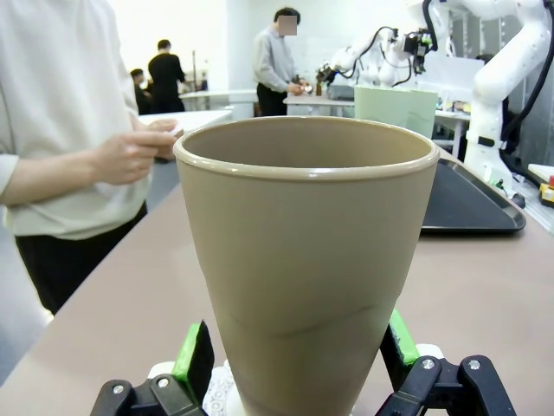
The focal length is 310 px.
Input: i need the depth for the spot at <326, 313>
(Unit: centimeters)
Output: Depth: 8.1 cm.
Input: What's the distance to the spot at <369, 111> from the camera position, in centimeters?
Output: About 42.2 cm.
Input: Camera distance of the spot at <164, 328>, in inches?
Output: Estimated at 9.1 in.
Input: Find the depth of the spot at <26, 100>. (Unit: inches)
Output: I'd estimate 13.4 in.
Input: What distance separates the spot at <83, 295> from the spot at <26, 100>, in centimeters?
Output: I get 31.8 cm.
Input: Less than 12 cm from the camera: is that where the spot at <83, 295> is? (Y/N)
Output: N
